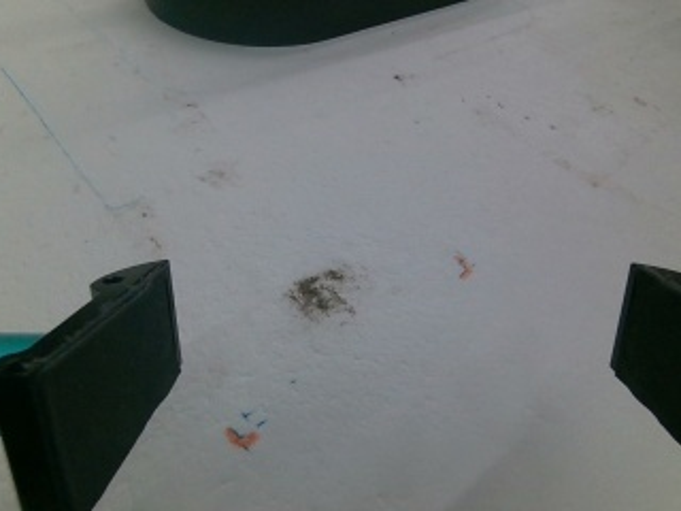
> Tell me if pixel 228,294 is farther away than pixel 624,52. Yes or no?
No
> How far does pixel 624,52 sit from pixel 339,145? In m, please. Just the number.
0.242
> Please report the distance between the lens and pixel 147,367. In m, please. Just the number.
0.084
